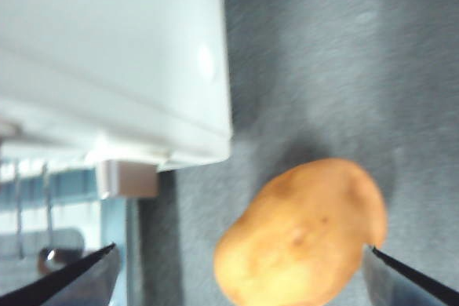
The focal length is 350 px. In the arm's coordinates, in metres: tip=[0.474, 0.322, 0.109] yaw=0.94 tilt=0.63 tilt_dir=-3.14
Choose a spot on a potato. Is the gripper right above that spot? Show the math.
Potato: pixel (300, 237)
Going straight down, the gripper lands at: (271, 249)
Gap right in the picture ≈ 0.013 m
Gap up in the picture ≈ 0.006 m
Picture right, in the arm's axes = (cos(yaw), sin(yaw)) = (cos(0.94), sin(0.94)) = (0.590, 0.808)
Picture up, in the arm's axes = (-sin(yaw), cos(yaw)) = (-0.808, 0.590)
Move = gap right × picture right + gap up × picture up = 0.013 × (0.590, 0.808) + 0.006 × (-0.808, 0.590) = (0.003, 0.014) m
New position = tip + move = (0.474, 0.322) + (0.003, 0.014) = (0.477, 0.336) m
Length of the move = √(0.003² + 0.014²) = 0.014 m
Lined up (within 0.02 m)? 0.014 < 0.02, so yes
